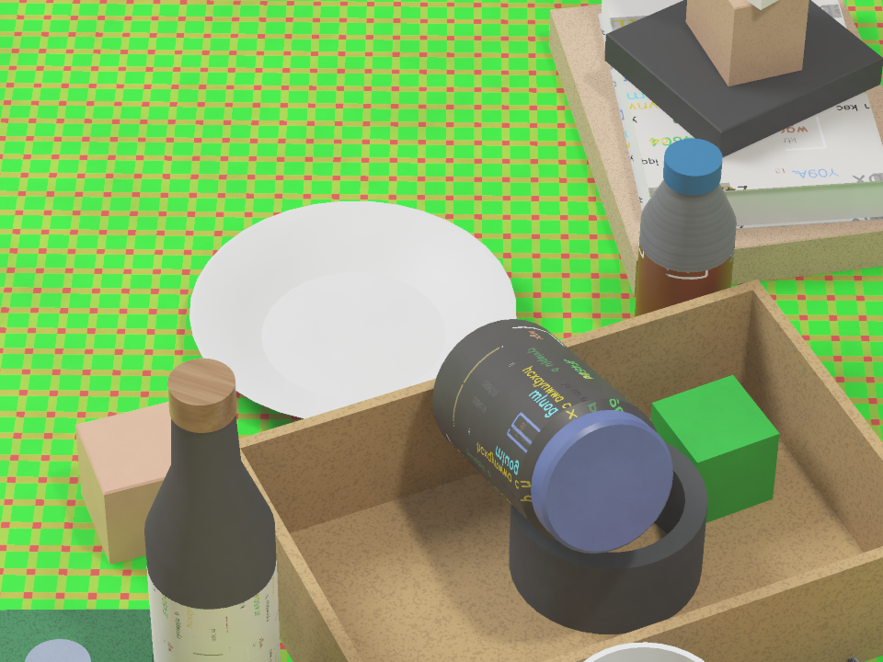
Between the bottle seen at (210, 533) and the surface at (374, 176), the one that comes first in depth is the bottle seen at (210, 533).
Along the depth axis, the plate seen at (343, 302) lies beyond the jar seen at (553, 436) by 0.27 meters.
The block seen at (722, 443) has a depth from the camera of 1.74 meters.
The camera depth at the surface at (882, 536) is 1.73 meters.
The plate seen at (343, 302) lies at a distance from the block seen at (722, 443) of about 0.25 meters.
The distance between the lens and the surface at (638, 522) is 1.63 meters.
The distance from the camera to the surface at (314, 496) is 1.75 meters.
